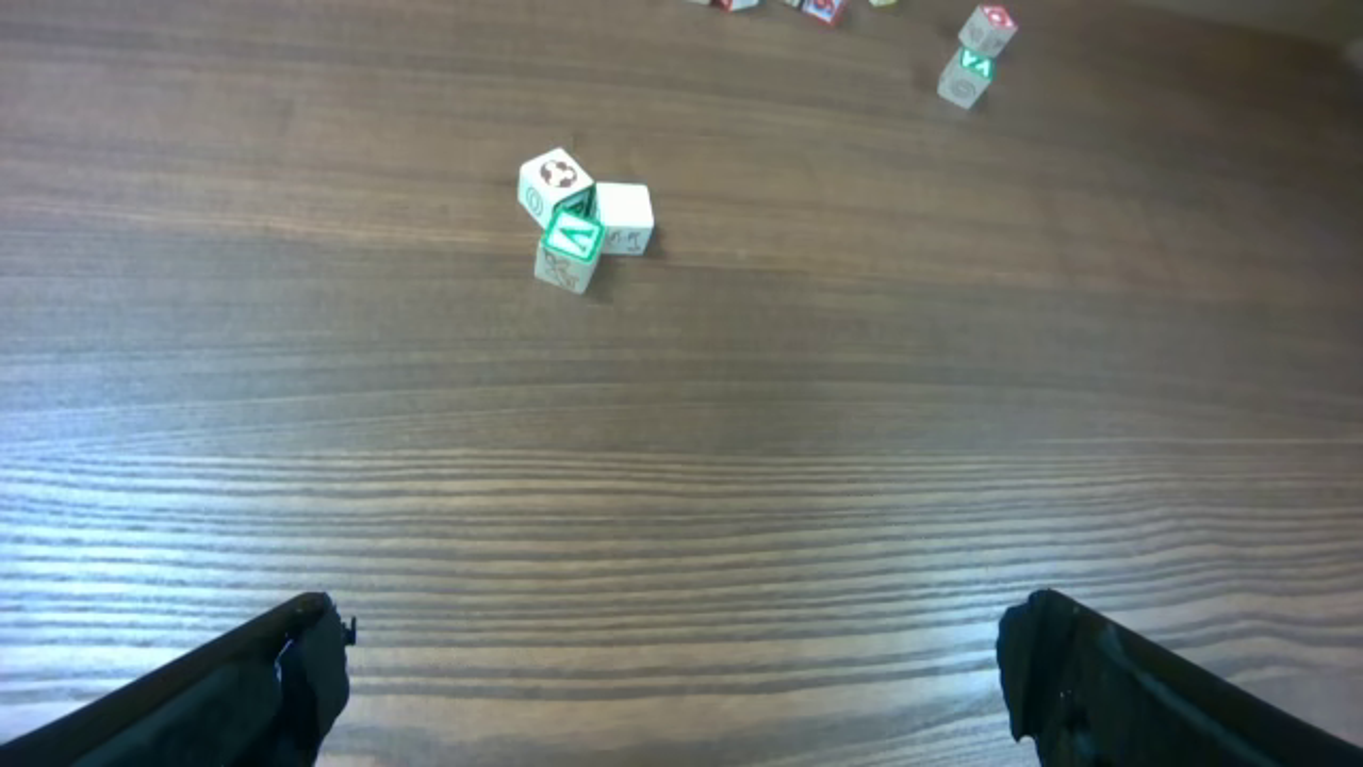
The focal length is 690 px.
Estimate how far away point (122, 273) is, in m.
0.33
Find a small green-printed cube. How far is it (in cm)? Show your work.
Position in the image: (576, 235)
Endpoints: (557, 283), (582, 215)
Size in pixels = √((582 − 557)² + (283 − 215)²) = 72 px
Actual size ≈ 3.9 cm
Distance from the camera = focal length × actual size ÷ size in pixels = 690 × 3.9 ÷ 72 = 37.4 cm
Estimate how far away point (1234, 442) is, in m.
0.48
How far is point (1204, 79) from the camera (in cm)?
70.2
